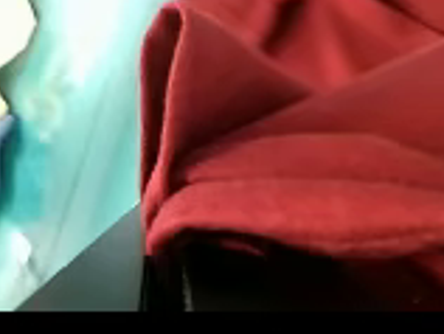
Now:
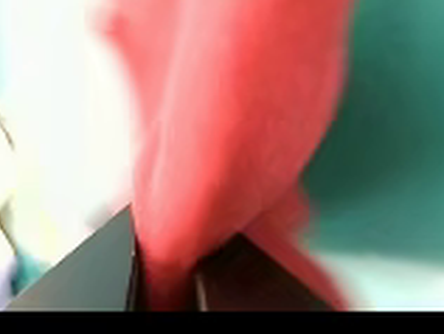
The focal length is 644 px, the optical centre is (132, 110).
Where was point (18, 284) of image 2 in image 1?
[8, 154]
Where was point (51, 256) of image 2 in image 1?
[60, 131]
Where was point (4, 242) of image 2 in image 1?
[0, 112]
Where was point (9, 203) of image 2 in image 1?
[20, 75]
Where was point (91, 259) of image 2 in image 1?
on the gripper
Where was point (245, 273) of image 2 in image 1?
on the gripper
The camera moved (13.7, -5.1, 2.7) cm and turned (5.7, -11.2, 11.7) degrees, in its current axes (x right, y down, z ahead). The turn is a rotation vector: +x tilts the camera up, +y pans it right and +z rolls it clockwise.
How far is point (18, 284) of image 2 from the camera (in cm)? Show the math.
Same point in image 1: (8, 154)
Lens distortion: small
Without the rotation = (8, 154) rotated by (-5.7, 11.2, -11.7) degrees = (152, 229)
Parallax in x = 152 - 18 = 134 px
Pixels from centre = 152 - 132 = 20 px
Depth = (focal length * move right - pixels from centre * move ahead) / parallax = (644 * 13.7 - 20 * 2.7) / 134 = (8822.8 - 54) / 134 = 8768.8 / 134 = 65.4 cm
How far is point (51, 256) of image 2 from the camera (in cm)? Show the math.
Same point in image 1: (60, 131)
Lens distortion: small
Without the rotation = (60, 131) rotated by (-5.7, 11.2, -11.7) degrees = (198, 197)
Parallax in x = 198 - 51 = 147 px
Pixels from centre = 198 - 132 = 66 px
Depth = (focal length * move right - pixels from centre * move ahead) / parallax = (644 * 13.7 - 66 * 2.7) / 147 = (8822.8 - 178.2) / 147 = 8644.6 / 147 = 58.8 cm
